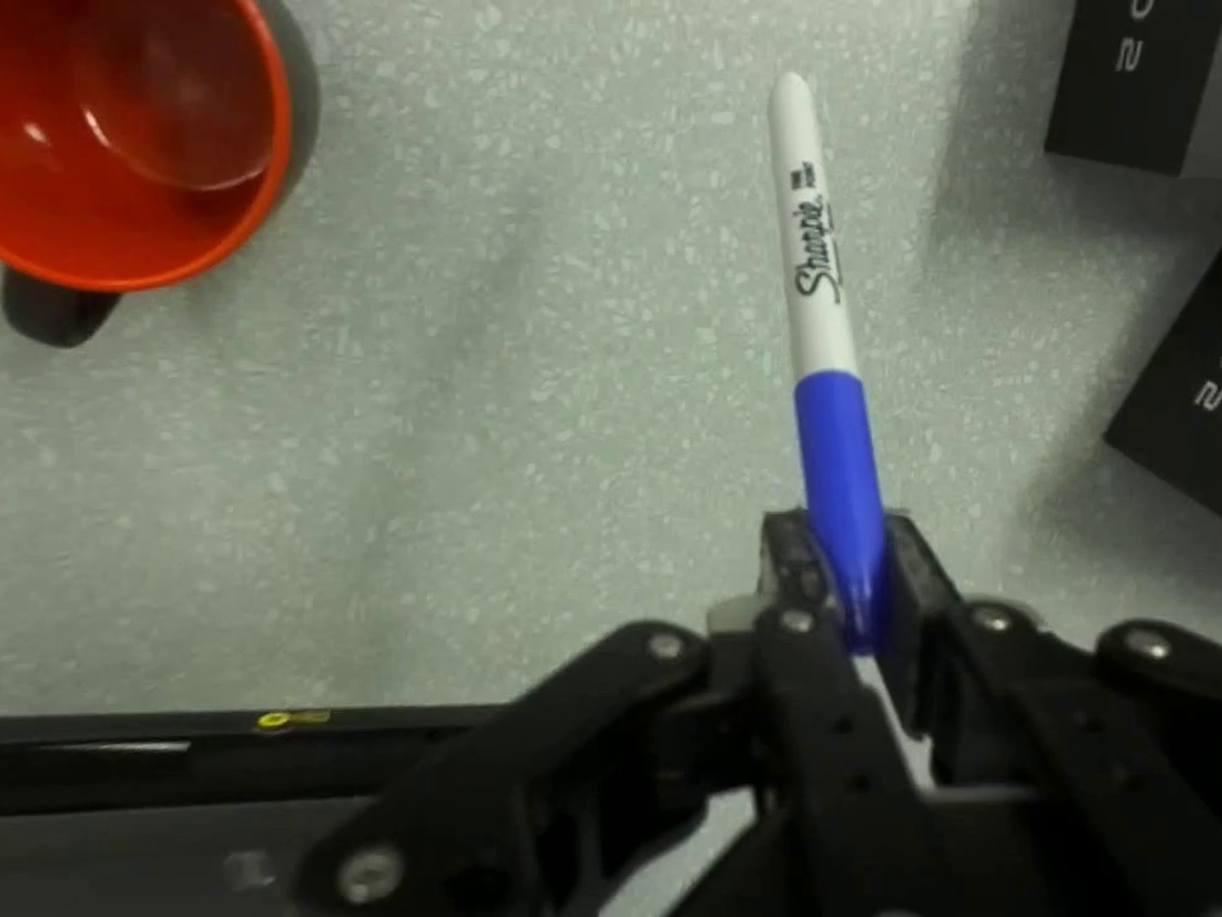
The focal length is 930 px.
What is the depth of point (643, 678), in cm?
11.3
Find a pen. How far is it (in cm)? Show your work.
Pixel: (831, 409)
Edges: (793, 367), (855, 359)
Size in the image = sqrt((855 - 793)^2 + (367 - 359)^2) = 63 px
Actual size ≈ 1.2 cm
Distance from the camera = focal length * actual size / size in the image = 930 * 1.2 / 63 = 17.7 cm
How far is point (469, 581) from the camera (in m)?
0.362
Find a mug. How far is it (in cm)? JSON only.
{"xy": [96, 125], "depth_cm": 28.1}
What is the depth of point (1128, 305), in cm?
35.5
